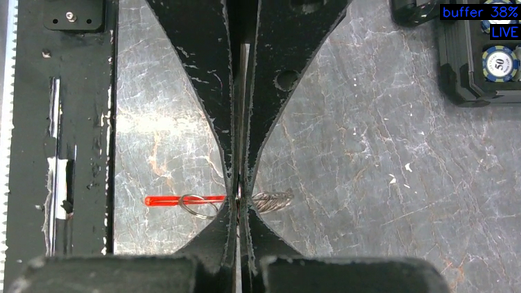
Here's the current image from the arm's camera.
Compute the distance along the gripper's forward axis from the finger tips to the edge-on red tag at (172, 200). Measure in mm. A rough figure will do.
Around 109 mm
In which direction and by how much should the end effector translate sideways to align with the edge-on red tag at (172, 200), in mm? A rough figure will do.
Left 79 mm
